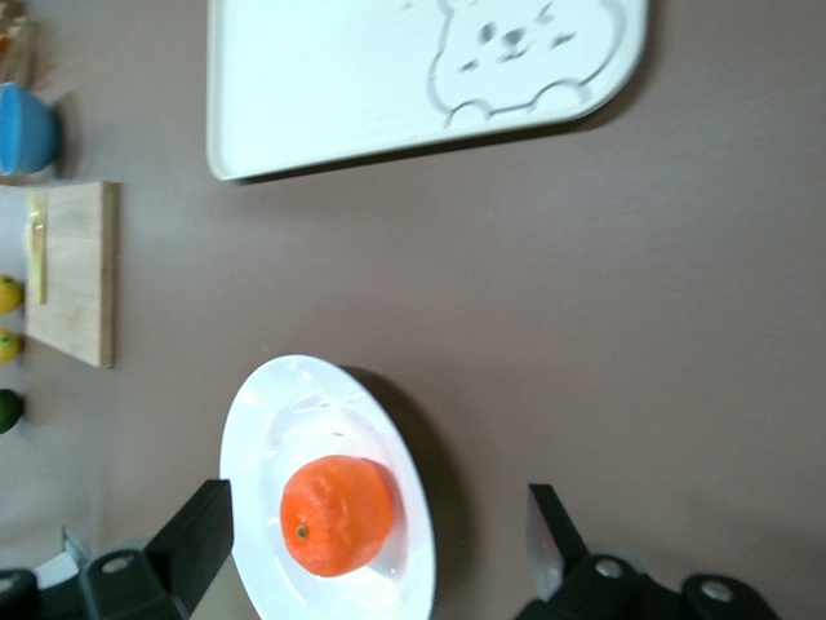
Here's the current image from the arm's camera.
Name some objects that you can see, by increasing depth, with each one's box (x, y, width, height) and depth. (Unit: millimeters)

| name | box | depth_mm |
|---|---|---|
| white plate | [221, 355, 215, 265] | 383 |
| white tray | [208, 0, 440, 180] | 399 |
| wooden cutting board | [26, 182, 91, 185] | 702 |
| yellow lemon | [0, 274, 23, 40] | 862 |
| green avocado | [0, 389, 25, 45] | 903 |
| yellow lemon | [0, 328, 22, 36] | 904 |

